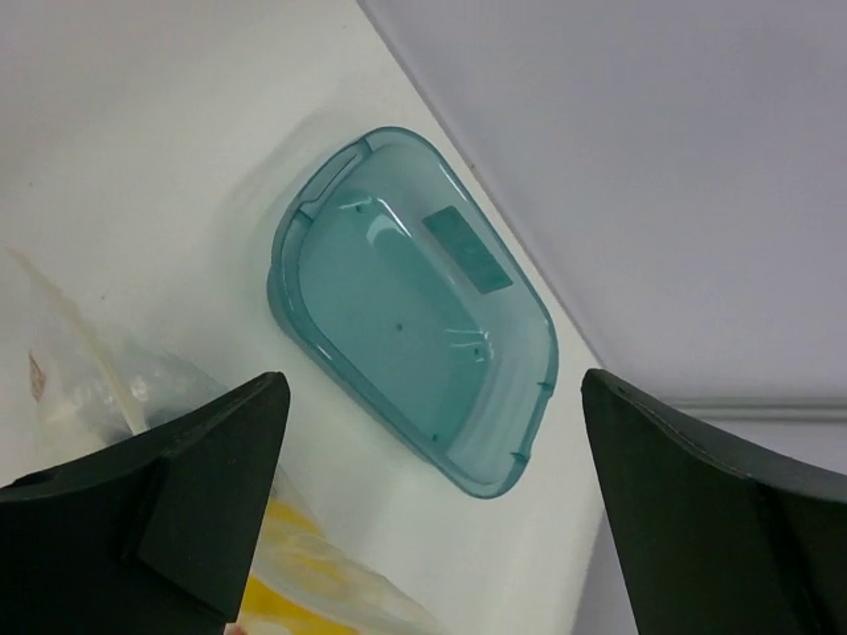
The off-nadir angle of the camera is 45 deg.
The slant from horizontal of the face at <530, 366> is 74 deg.
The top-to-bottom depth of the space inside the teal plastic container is 3 inches.
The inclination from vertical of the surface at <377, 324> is 89 deg.
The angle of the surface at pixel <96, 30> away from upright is 90 deg.
